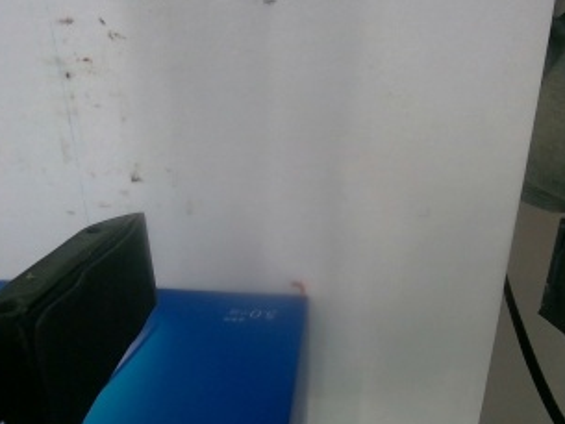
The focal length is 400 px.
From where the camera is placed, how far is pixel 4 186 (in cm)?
29.6

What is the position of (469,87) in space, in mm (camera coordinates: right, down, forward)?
(113, -75, 237)

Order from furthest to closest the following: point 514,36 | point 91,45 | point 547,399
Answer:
point 547,399 > point 91,45 > point 514,36

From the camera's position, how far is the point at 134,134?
27.2 centimetres

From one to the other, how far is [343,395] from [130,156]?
0.242m

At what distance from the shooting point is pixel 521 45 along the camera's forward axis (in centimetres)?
22.6

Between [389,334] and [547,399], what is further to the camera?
[547,399]

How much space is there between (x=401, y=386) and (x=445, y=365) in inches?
1.51

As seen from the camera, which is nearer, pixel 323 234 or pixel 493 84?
pixel 493 84

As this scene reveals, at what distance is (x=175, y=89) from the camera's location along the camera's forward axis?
260mm

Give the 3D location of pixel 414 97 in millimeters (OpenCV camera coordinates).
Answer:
(81, -70, 242)

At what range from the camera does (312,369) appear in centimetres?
31.4

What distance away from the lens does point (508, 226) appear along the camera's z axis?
26.0 centimetres

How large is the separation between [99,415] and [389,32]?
0.252m

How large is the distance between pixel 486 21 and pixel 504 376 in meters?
1.142

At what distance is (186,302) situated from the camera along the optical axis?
0.287 m

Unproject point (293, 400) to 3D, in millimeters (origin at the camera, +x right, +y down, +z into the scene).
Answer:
(6, 95, 200)

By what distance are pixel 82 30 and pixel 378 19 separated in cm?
18.1

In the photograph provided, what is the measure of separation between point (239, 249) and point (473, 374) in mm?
203

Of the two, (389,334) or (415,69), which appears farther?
(389,334)

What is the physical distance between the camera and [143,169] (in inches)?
10.99

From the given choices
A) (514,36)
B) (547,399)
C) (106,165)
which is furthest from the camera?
(547,399)

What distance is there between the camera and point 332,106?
0.250m
